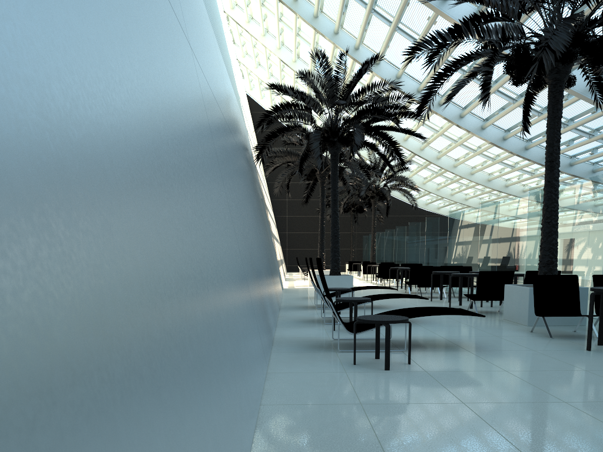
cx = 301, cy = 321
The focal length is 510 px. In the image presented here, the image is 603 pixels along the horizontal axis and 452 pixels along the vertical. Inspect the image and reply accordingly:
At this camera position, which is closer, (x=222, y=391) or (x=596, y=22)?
(x=222, y=391)

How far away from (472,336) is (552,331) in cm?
150

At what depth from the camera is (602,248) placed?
9.37 metres

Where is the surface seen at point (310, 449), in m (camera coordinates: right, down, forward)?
(0.05, 0.78, 3.12)

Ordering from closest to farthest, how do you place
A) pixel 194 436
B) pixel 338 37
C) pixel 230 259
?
1. pixel 194 436
2. pixel 230 259
3. pixel 338 37

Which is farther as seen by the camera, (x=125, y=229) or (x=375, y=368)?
(x=375, y=368)

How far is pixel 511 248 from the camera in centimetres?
1321

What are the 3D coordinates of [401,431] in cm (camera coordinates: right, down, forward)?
(67, 74, 345)

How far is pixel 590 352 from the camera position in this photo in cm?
626

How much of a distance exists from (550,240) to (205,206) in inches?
288

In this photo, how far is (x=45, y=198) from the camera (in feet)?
3.67

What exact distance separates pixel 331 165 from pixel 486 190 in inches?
694

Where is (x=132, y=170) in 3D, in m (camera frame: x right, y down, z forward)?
(-0.62, -0.55, 1.87)

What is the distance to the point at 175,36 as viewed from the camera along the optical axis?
399cm

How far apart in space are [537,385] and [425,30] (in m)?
14.5

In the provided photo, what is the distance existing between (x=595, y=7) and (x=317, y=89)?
21.6 ft

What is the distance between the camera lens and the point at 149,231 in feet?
6.29

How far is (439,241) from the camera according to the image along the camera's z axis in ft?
64.1

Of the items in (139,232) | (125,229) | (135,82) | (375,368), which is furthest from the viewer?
(375,368)

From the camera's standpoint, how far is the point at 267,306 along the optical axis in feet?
24.7

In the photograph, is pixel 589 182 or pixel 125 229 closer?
pixel 125 229

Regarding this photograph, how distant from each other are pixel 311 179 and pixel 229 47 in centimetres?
634

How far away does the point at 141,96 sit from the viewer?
230 centimetres
